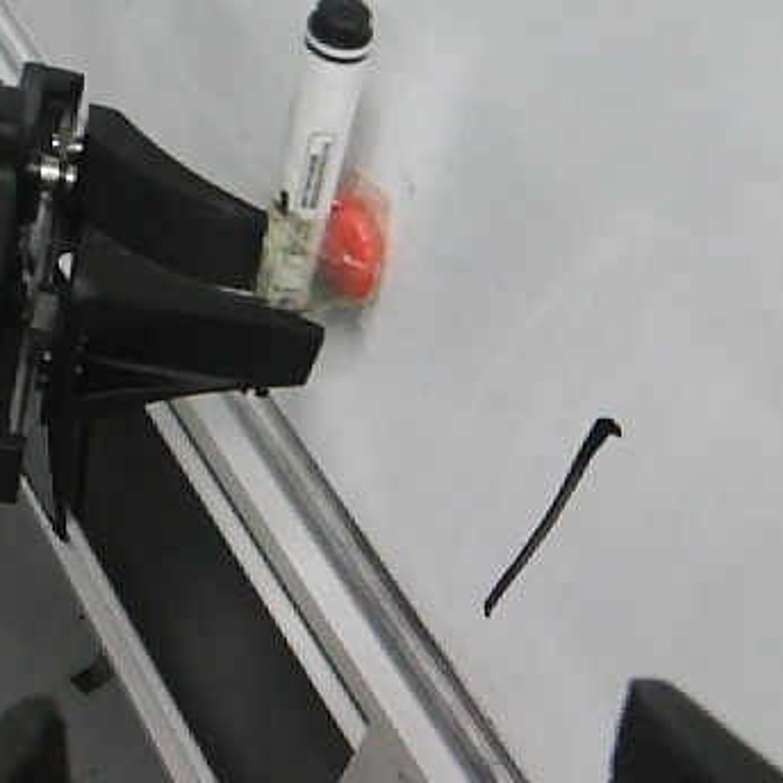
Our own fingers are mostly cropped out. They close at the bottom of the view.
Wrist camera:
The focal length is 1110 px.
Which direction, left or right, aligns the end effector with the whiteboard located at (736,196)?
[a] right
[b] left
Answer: a
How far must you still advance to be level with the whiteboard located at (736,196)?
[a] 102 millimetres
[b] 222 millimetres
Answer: a
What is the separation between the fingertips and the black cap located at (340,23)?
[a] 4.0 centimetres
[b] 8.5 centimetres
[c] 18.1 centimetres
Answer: c
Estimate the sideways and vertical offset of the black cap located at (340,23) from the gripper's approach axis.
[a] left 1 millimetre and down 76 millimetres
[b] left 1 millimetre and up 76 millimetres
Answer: b
